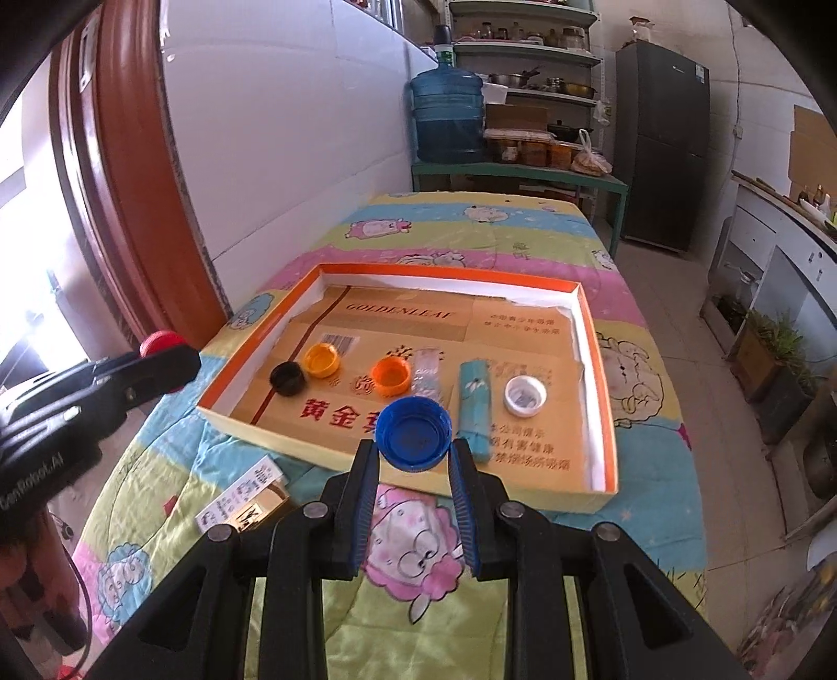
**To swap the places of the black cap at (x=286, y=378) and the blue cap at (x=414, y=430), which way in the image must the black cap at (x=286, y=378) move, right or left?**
right

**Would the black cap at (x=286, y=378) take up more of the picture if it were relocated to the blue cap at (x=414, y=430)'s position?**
yes

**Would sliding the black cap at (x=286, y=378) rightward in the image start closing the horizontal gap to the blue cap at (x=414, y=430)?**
yes

